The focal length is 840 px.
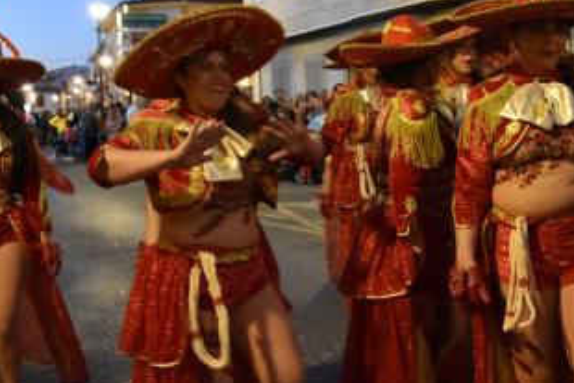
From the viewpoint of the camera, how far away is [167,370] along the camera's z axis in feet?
10.2

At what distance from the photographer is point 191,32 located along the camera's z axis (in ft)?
9.95

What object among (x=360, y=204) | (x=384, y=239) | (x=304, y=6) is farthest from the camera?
(x=304, y=6)

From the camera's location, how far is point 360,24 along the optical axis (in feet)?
77.7

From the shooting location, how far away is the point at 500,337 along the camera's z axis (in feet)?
10.9

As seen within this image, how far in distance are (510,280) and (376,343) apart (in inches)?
36.2

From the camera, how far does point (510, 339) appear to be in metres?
3.29

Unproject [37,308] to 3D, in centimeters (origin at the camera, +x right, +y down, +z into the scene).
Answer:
(-145, 68, 516)

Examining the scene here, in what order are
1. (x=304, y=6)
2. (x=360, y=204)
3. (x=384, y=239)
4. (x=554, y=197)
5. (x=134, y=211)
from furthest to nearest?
(x=304, y=6), (x=134, y=211), (x=360, y=204), (x=384, y=239), (x=554, y=197)

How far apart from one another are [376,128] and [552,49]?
3.69ft

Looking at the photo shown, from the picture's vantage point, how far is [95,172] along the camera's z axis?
307cm

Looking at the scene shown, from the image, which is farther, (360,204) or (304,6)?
(304,6)

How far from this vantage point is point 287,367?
3244mm

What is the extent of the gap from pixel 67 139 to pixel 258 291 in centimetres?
2778

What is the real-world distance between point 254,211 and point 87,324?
12.9 ft

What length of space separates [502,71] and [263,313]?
139 cm

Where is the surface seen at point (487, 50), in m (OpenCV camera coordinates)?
(1.07, -0.75, 4.38)

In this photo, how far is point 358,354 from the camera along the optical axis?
12.9 feet

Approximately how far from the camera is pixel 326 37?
85.2ft

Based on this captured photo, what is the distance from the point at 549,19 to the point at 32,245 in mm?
3117

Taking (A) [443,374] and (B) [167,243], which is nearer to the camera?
(B) [167,243]

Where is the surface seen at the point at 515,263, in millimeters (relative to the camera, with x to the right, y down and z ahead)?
(859, 273, 3086)
